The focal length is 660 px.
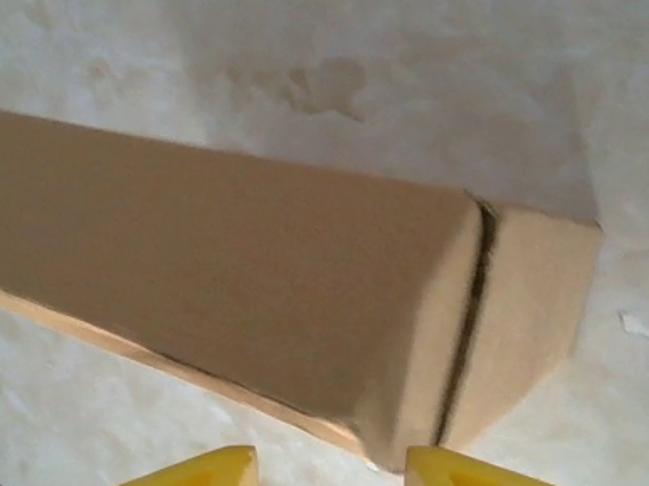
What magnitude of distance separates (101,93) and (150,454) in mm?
198

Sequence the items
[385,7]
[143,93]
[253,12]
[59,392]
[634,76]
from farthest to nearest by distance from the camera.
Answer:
[59,392] > [143,93] > [253,12] > [385,7] > [634,76]

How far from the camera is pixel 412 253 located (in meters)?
0.11

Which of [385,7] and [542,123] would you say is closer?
[542,123]

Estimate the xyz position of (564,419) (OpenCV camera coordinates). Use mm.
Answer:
(91, 67, 250)

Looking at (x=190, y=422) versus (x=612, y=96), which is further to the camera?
(x=190, y=422)

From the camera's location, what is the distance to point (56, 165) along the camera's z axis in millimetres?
158

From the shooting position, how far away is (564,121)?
0.813 feet

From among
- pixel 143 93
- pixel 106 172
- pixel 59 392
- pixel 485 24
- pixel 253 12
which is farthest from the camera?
pixel 59 392

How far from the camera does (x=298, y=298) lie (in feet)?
0.37

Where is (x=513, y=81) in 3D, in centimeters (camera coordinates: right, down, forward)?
(7.4, -6.3, 25.7)

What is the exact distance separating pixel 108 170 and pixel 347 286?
0.234 ft

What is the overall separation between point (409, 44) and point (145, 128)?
0.498 feet

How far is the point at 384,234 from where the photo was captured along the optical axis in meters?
0.12

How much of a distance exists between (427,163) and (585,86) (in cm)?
6.7

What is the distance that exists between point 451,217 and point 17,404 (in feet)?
1.21

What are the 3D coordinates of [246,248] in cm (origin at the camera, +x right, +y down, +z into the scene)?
(-1.5, 0.1, 12.3)

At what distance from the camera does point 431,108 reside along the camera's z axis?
273mm

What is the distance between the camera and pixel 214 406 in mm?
330

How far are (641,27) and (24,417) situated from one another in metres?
0.39

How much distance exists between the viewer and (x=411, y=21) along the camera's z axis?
27.7 cm

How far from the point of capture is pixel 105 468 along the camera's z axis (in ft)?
1.21

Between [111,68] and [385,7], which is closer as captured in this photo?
[385,7]
